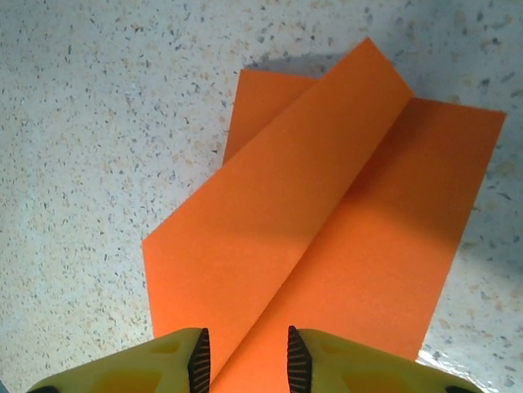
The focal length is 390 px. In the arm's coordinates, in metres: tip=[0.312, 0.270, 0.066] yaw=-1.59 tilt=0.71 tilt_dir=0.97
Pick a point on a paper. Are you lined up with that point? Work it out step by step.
Paper: pixel (268, 249)
Spot straight below the gripper: (341, 286)
Error right in the picture ≈ -0.015 m
Error up in the picture ≈ 0.016 m
Picture right, in the arm's axes = (cos(yaw), sin(yaw)) = (cos(-1.59), sin(-1.59)) = (-0.019, -1.000)
Picture up, in the arm's axes = (-sin(yaw), cos(yaw)) = (1.000, -0.019)
Move = error right × picture right + error up × picture up = -0.015 × (-0.019, -1.000) + 0.016 × (1.000, -0.019) = (0.016, 0.015) m
Target = tip + move = (0.312, 0.270) + (0.016, 0.015) = (0.328, 0.285) m
Length of the move = √(0.016² + 0.015²) = 0.022 m
Lined up (within 0.02 m)? 0.022 ≥ 0.02, so no
